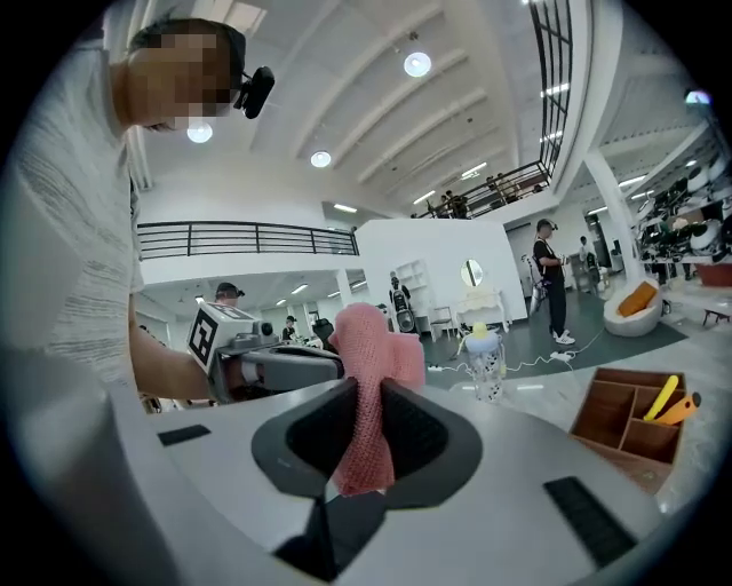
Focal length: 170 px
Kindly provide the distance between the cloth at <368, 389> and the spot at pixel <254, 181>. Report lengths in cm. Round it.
Around 553 cm, point to point.
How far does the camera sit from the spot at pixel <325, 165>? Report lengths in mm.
I'd estimate 3825 mm.
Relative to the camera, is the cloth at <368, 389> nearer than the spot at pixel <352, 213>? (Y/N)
Y
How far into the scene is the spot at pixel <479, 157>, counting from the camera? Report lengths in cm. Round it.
Approximately 427 cm.
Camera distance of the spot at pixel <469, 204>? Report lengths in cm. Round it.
458 cm, roughly.
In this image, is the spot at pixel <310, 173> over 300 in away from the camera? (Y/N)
N
